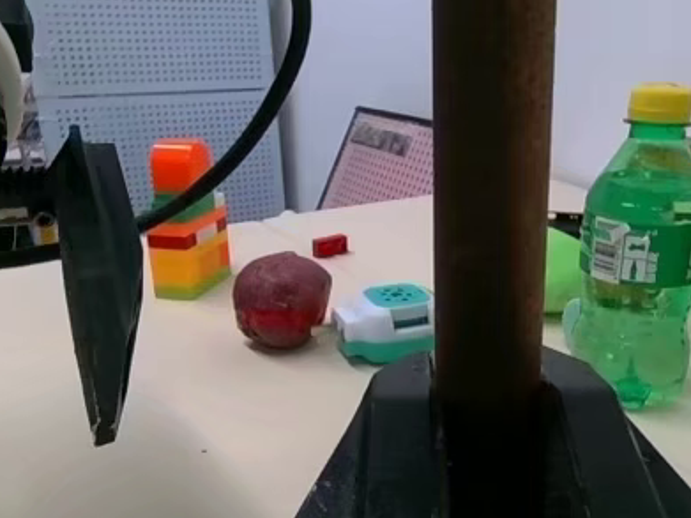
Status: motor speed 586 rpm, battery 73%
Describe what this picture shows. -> A pale tabletop holds a stack of colorful toy bricks, a dark red round object, a white and teal device and a green bottle, with dark gripper parts and a brown rod in the foreground.
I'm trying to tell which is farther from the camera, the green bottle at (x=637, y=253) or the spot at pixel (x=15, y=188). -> green bottle at (x=637, y=253)
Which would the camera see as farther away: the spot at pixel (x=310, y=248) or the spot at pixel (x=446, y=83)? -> spot at pixel (x=310, y=248)
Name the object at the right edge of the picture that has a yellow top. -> A green plastic bottle
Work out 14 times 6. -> 84
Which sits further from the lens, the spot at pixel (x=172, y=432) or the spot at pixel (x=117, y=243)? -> spot at pixel (x=172, y=432)
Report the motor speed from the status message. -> 586 rpm
